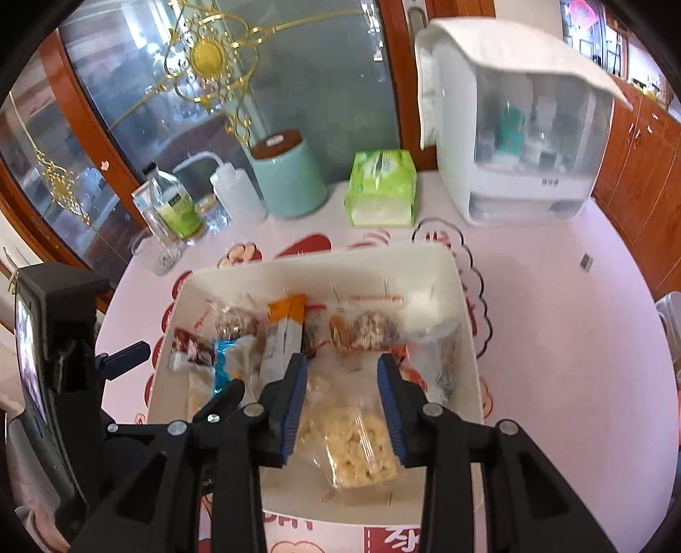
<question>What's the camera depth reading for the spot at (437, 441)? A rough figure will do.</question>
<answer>Close to 6 cm.</answer>
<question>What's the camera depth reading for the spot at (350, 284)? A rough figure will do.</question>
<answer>Close to 30 cm.</answer>
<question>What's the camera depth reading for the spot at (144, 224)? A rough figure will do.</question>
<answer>Close to 54 cm.</answer>
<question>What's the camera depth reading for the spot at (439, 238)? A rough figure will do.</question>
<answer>Close to 35 cm.</answer>
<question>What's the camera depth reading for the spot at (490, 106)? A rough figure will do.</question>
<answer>Close to 25 cm.</answer>
